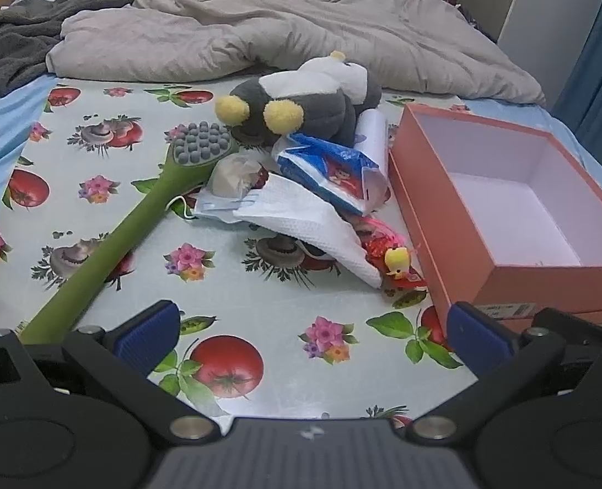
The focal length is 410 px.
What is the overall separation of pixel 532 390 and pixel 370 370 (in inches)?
13.52

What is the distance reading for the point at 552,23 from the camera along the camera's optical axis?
5.856ft

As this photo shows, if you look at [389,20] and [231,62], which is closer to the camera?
[231,62]

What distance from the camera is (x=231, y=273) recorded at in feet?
1.534

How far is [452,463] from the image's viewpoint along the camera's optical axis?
0.172 ft

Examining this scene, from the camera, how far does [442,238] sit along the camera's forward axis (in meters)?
0.468

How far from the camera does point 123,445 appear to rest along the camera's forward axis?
0.054 meters

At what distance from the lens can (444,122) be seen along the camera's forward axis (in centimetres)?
62.0

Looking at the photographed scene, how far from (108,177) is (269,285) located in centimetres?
28.6

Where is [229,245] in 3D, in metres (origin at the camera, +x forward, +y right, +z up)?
(0.497, -0.087, -0.002)

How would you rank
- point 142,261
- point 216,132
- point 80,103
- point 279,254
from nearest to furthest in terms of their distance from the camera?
point 142,261 < point 279,254 < point 216,132 < point 80,103

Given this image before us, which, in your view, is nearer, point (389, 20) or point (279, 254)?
point (279, 254)

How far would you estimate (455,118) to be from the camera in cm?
62.0

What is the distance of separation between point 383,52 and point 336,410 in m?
0.771

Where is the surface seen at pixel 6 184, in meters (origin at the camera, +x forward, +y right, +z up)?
(0.478, -0.424, 0.075)

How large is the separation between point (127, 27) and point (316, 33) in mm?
437

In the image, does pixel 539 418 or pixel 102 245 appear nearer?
pixel 539 418

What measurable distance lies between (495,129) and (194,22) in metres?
0.717

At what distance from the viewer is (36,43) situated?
74.1cm

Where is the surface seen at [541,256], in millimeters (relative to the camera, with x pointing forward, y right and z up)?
(575, 379, -25)

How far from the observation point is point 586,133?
6.748 feet

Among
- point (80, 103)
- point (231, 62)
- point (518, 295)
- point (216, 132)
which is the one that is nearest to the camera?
point (518, 295)

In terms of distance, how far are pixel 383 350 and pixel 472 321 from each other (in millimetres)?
320
